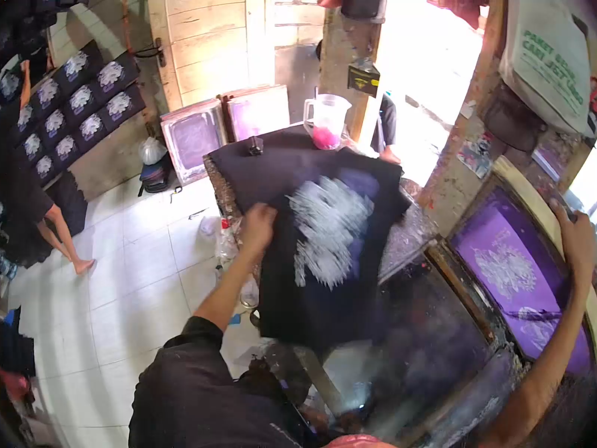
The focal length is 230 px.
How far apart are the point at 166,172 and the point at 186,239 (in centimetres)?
62.7

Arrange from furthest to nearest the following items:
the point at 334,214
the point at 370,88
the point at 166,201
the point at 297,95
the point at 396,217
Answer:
the point at 297,95, the point at 166,201, the point at 370,88, the point at 396,217, the point at 334,214

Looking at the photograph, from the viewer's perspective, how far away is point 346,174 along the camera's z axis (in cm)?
54.1

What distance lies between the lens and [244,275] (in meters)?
0.463

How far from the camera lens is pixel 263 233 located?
0.500 meters

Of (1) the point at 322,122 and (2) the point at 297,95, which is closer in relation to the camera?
(1) the point at 322,122

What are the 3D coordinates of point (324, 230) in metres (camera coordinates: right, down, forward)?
(0.064, 0.017, 0.566)

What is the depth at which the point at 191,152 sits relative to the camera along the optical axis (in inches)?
59.40

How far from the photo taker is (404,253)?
0.653 metres

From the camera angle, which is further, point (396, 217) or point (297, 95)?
point (297, 95)

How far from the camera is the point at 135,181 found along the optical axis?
5.050 ft

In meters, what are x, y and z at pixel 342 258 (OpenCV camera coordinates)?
(0.112, 0.087, 0.570)

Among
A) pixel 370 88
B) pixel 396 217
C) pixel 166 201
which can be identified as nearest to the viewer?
pixel 396 217

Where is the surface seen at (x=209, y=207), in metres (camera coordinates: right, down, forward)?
(-0.590, -0.109, 1.442)

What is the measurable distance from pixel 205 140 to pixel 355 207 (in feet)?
4.515

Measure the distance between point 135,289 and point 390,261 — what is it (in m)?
1.298

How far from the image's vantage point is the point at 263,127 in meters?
1.561

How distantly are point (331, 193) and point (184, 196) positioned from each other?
4.383 feet

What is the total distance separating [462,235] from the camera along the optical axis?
48.8cm

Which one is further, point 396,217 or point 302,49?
point 302,49

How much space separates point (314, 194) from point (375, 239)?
8.25 inches

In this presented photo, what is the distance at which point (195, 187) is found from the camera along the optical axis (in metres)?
1.559

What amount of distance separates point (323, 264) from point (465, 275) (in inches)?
19.66
